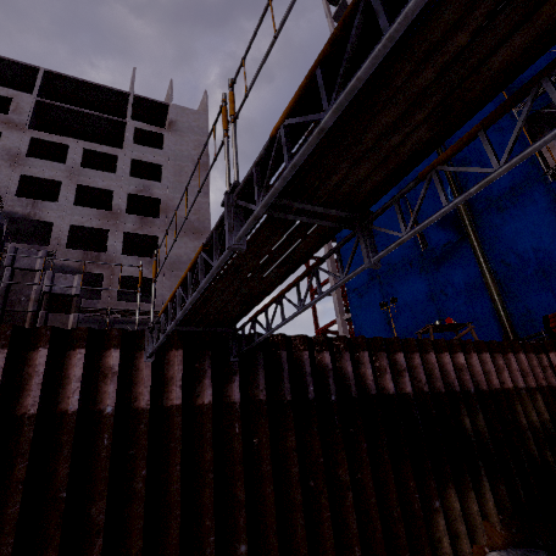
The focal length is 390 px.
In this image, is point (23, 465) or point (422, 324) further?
point (422, 324)

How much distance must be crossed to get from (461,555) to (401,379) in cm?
321

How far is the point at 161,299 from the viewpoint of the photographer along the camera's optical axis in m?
32.0

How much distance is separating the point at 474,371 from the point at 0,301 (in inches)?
402

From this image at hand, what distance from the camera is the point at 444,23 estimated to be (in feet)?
7.05

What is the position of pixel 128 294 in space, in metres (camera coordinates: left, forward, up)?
(13.60, 36.17, -1.33)

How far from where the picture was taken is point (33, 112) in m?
34.2

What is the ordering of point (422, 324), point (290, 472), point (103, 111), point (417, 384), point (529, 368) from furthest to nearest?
point (103, 111)
point (422, 324)
point (529, 368)
point (417, 384)
point (290, 472)

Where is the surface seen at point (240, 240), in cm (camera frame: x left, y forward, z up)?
(30, 322, 32)

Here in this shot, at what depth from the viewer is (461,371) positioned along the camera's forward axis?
9725 mm

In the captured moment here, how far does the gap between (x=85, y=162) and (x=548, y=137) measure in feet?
134

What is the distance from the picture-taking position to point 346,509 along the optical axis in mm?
7090

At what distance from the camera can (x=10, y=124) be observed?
32.1 metres

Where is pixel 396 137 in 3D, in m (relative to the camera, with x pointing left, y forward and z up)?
(-0.95, 2.99, 1.13)

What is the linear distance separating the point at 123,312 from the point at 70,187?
12045mm

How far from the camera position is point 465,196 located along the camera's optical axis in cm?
295

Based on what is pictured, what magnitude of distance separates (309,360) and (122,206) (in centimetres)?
3036

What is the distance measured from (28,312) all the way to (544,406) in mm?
12066

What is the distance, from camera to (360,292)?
29.1 meters

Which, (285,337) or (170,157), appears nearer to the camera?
(285,337)

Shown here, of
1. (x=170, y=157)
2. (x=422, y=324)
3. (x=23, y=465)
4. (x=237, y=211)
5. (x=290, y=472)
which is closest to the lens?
(x=237, y=211)

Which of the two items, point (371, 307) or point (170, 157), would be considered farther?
point (170, 157)

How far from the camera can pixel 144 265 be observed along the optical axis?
32435 mm
